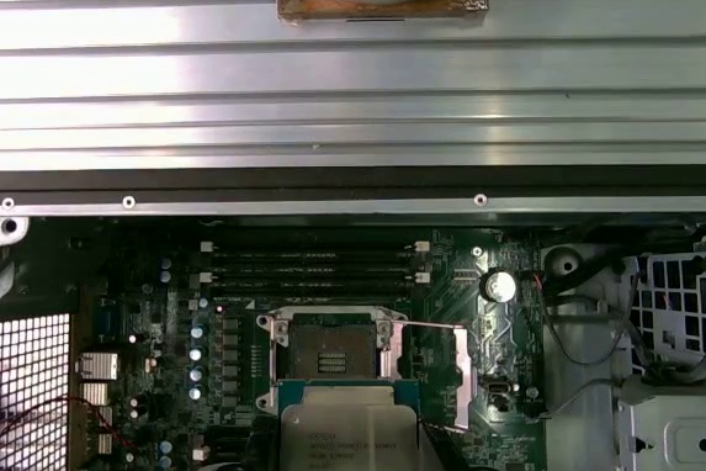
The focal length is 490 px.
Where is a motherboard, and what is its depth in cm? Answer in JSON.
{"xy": [210, 315], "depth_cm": 33.7}
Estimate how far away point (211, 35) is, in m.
0.377
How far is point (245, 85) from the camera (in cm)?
37.4
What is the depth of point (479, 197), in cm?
18.7
